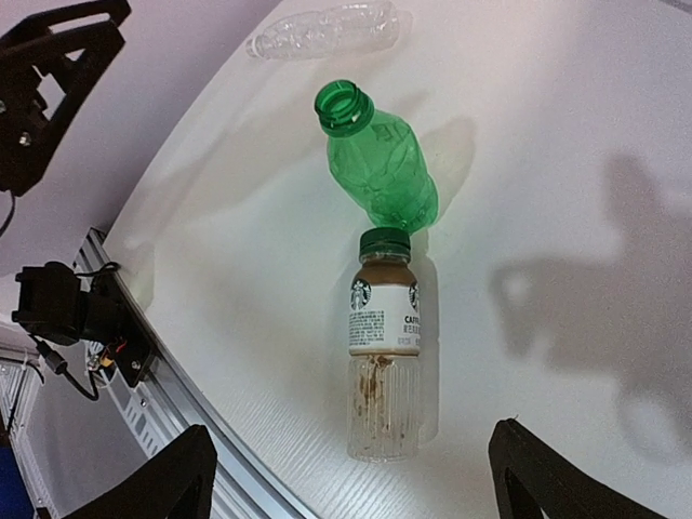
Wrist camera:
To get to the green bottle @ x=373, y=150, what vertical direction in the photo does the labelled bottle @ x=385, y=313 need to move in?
up
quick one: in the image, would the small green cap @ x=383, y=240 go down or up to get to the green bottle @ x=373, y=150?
up
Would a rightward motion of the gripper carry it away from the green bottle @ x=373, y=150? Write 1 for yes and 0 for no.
0
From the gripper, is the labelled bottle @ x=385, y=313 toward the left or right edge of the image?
right
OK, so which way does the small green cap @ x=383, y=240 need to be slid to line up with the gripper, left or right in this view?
left
